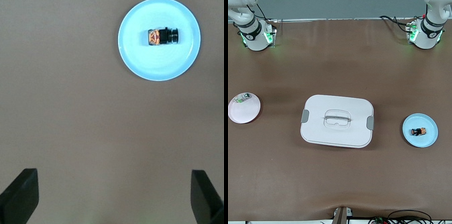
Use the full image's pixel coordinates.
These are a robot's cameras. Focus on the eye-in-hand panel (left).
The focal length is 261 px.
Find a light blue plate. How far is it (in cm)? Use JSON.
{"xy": [140, 62], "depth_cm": 60.9}
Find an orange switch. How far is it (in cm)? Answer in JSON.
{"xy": [162, 36], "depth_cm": 57.6}
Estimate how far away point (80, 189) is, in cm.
68.7
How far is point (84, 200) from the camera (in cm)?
69.3
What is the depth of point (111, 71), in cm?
62.4
